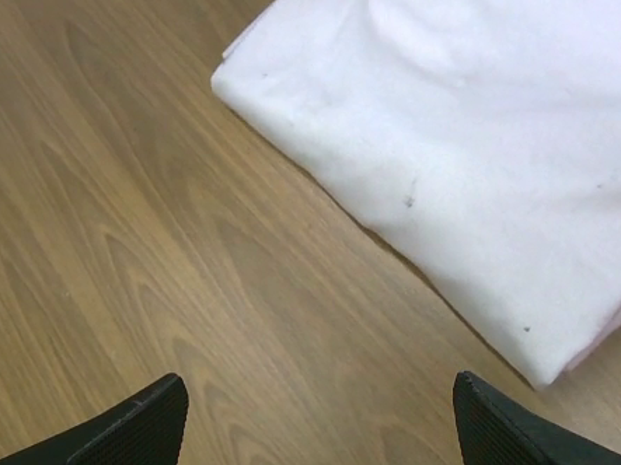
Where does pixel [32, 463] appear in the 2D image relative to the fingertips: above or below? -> below
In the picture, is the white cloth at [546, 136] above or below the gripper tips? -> above
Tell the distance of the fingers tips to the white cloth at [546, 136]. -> 18.3 cm
